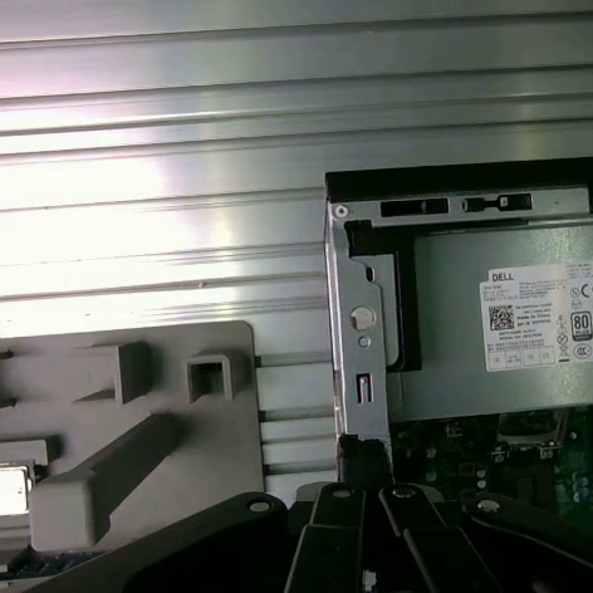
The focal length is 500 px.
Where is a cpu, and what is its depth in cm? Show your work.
Position in the image: (4, 489)
Edge pixels: (5, 466), (5, 515)
Size in the image = 515 - 466 = 49 px
True size ≈ 3.4 cm
Distance = focal length × true size / size in the image = 500 × 3.4 / 49 = 34.7 cm
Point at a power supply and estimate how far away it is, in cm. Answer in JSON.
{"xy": [444, 317], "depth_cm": 20.7}
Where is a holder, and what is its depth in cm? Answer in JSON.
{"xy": [79, 354], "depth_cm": 32.4}
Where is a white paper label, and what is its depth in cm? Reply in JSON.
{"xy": [576, 313], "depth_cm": 20.9}
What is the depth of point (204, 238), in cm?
36.0
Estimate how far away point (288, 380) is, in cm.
36.3
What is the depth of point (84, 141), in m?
0.356
